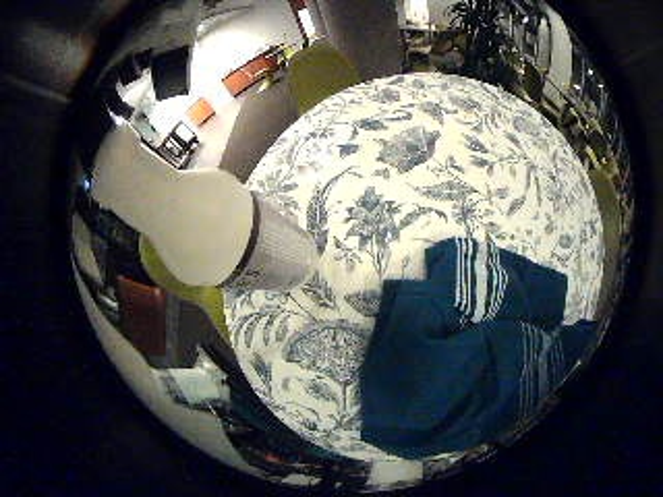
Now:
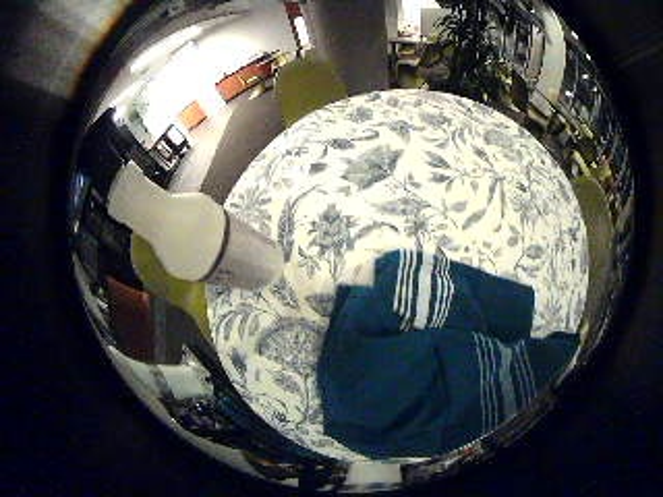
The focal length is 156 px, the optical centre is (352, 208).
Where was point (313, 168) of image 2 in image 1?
[344, 150]
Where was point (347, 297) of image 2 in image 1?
[398, 293]
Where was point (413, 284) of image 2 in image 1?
[471, 276]
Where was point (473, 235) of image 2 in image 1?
[516, 222]
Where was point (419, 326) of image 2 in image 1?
[475, 320]
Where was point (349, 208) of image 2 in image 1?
[389, 192]
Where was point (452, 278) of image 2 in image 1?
[504, 268]
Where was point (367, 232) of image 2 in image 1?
[413, 220]
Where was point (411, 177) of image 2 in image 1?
[452, 159]
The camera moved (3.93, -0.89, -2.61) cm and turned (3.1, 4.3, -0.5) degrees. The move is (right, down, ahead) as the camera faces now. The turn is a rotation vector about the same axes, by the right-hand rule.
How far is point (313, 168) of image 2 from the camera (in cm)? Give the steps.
In image 1: (344, 150)
Lens distortion: small
Without the rotation = (344, 150) rotated by (-3.1, -4.3, 0.5) degrees = (333, 159)
Disparity in x = 333 − 313 = 20 px
Pixels from centre = 333 − 352 = -19 px
Depth = (focal length × move right − pixels from centre × move ahead) ÷ disparity = (156 × 3.93 − (-19) × (-2.61)) ÷ 20 = (613.08 − 49.59) ÷ 20 = 563.49 ÷ 20 = 28.2 cm
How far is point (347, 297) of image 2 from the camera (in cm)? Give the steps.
In image 1: (398, 293)
Lens distortion: too large to triangulate
Depth ≈ 15.8 cm
